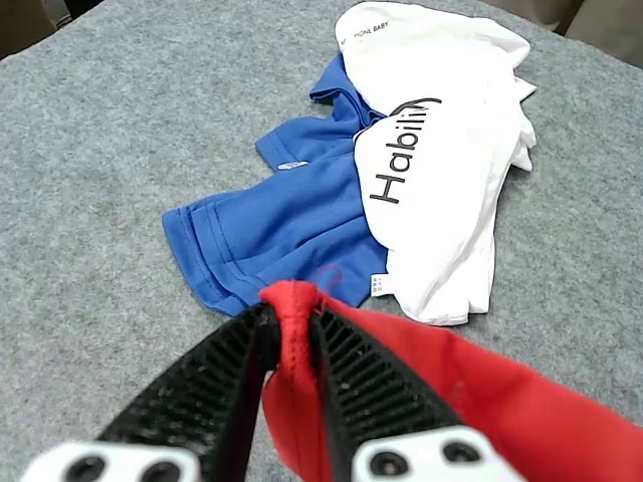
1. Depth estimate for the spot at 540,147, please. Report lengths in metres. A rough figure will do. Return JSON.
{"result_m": 0.35}
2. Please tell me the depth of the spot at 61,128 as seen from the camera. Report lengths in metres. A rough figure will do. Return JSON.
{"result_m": 0.37}
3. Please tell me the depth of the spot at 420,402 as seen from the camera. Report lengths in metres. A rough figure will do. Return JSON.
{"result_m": 0.09}
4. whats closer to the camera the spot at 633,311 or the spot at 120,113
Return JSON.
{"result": "spot at 633,311"}
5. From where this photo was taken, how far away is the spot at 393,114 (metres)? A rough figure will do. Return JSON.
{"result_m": 0.33}
